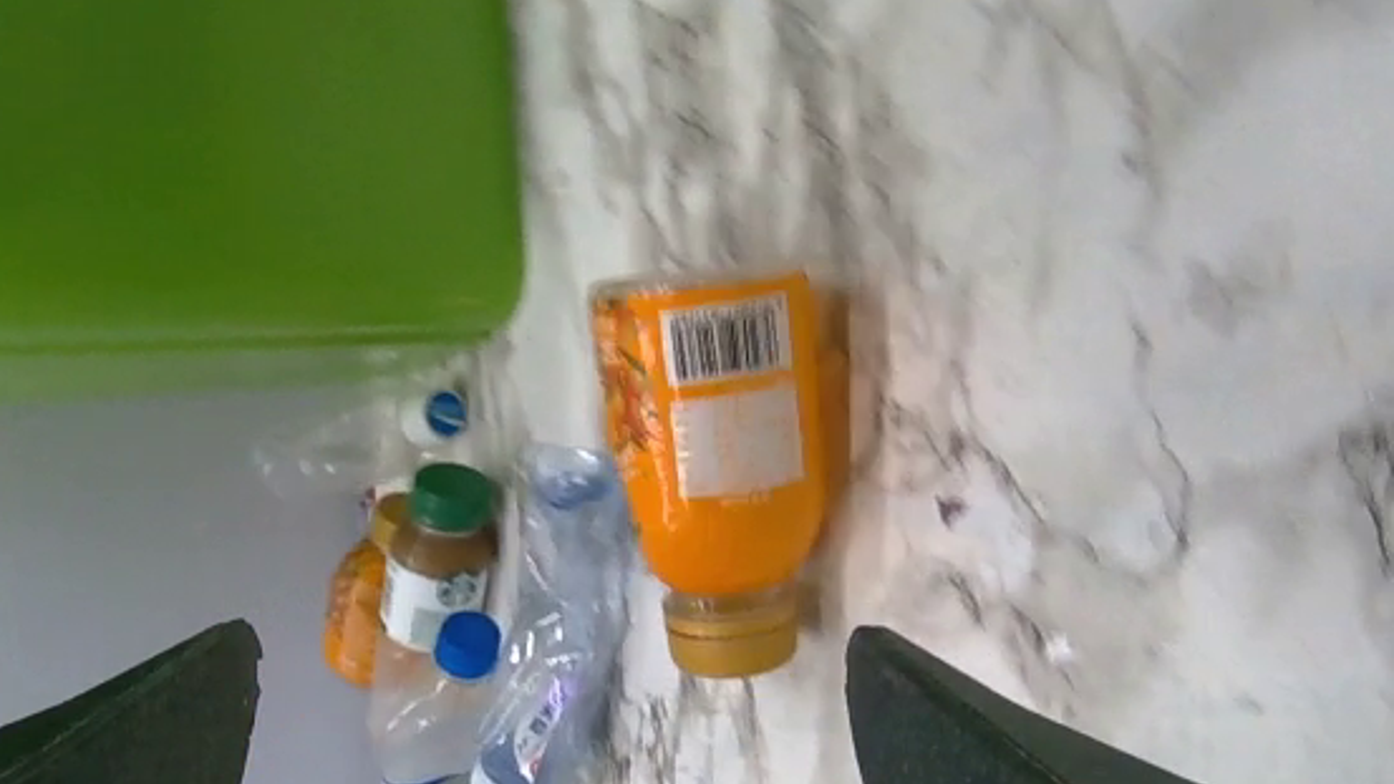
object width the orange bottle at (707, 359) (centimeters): 5.5
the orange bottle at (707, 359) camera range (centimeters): 25.7
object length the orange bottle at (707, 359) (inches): 4.6
